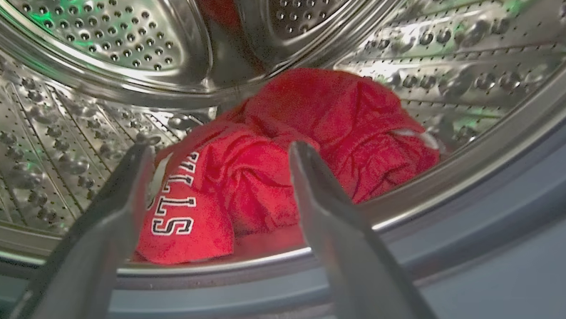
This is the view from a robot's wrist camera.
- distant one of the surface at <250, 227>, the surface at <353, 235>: surface at <250, 227>
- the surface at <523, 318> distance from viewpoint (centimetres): 13.5
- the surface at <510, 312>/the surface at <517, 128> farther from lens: surface at <517, 128>
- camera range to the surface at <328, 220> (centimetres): 8.1
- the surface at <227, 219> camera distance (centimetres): 19.7
